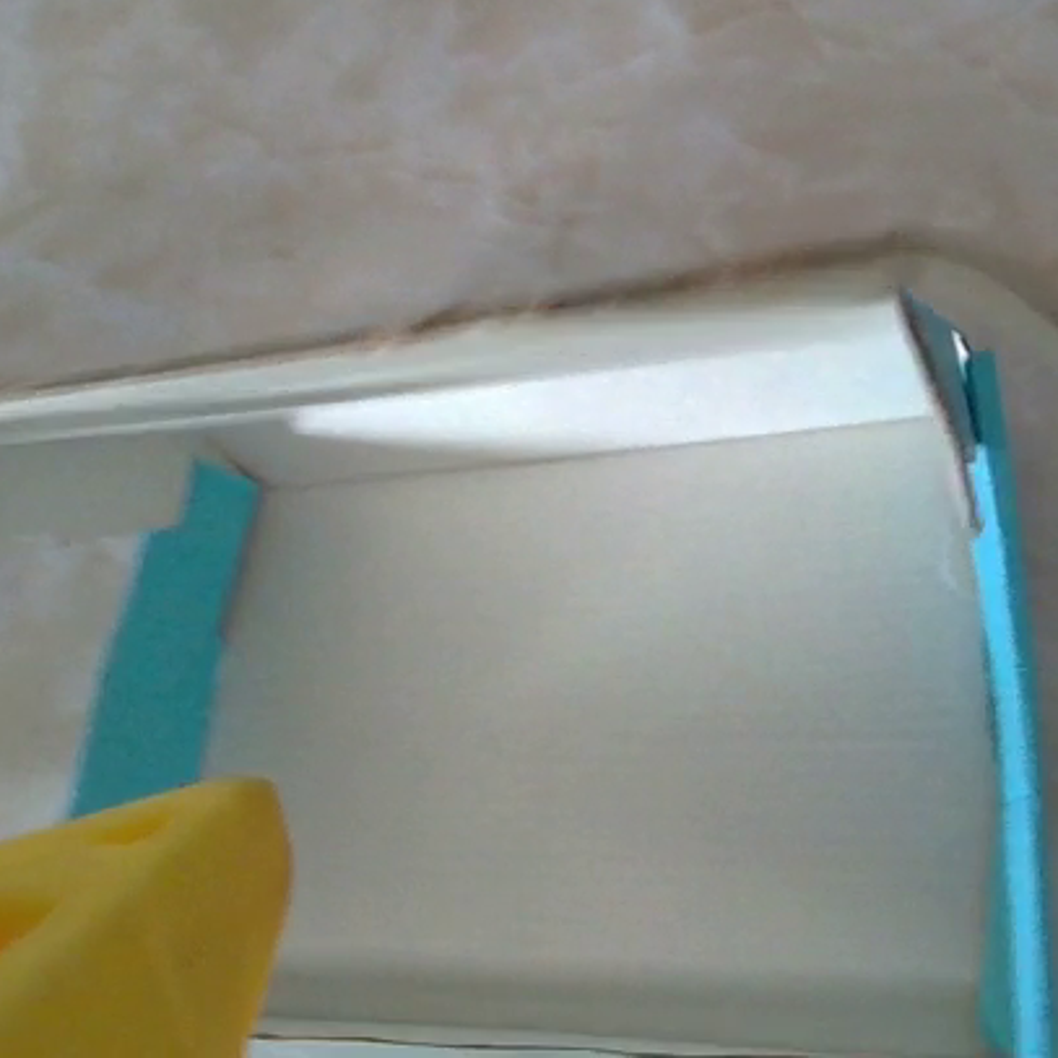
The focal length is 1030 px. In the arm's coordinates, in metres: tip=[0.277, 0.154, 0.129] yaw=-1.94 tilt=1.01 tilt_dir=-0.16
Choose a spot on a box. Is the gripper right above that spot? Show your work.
Box: pixel (617, 604)
Spot straight below the gripper: (886, 932)
Offset right in the picture ≈ -0.054 m
Offset up in the picture ≈ 0.071 m
Picture right, in the arm's axes = (cos(yaw), sin(yaw)) = (cos(-1.94), sin(-1.94)) = (-0.361, -0.933)
Picture up, in the arm's axes = (-sin(yaw), cos(yaw)) = (0.933, -0.361)
Move = offset right × picture right + offset up × picture up = -0.054 × (-0.361, -0.933) + 0.071 × (0.933, -0.361) = (0.086, 0.025) m
New position = tip + move = (0.277, 0.154) + (0.086, 0.025) = (0.363, 0.179) m
Length of the move = √(0.086² + 0.025²) = 0.090 m
Lined up (within 0.02 m)? 0.090 ≥ 0.02, so no
